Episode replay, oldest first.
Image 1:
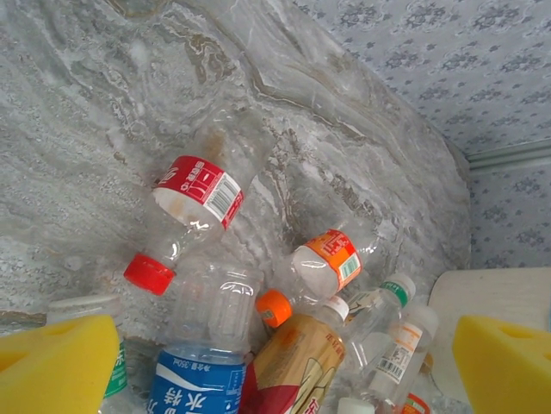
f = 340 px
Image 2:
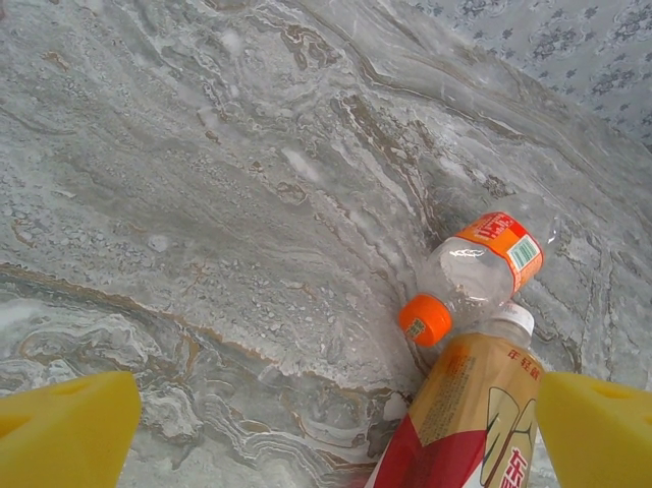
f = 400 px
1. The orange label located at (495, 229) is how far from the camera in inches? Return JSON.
{"result_in": 11}
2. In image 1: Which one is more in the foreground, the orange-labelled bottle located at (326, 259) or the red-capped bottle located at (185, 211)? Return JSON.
{"result": "red-capped bottle"}
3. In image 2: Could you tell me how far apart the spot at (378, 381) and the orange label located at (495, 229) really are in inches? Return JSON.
{"result_in": 5}
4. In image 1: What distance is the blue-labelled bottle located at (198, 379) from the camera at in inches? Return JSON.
{"result_in": 9}
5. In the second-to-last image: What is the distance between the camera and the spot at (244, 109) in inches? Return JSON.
{"result_in": 14}
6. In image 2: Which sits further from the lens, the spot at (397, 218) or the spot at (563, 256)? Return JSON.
{"result": "spot at (563, 256)"}
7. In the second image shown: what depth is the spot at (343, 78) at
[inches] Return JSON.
{"result_in": 13}
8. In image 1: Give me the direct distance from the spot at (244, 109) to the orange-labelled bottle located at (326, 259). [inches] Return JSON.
{"result_in": 7}
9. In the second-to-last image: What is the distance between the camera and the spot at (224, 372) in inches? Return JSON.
{"result_in": 9}
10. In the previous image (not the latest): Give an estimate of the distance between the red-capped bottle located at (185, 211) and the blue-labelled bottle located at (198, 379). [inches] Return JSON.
{"result_in": 4}
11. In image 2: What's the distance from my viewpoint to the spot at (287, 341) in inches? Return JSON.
{"result_in": 9}
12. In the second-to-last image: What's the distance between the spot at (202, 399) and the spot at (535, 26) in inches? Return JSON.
{"result_in": 22}
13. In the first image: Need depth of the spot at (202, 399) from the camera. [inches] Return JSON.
{"result_in": 9}
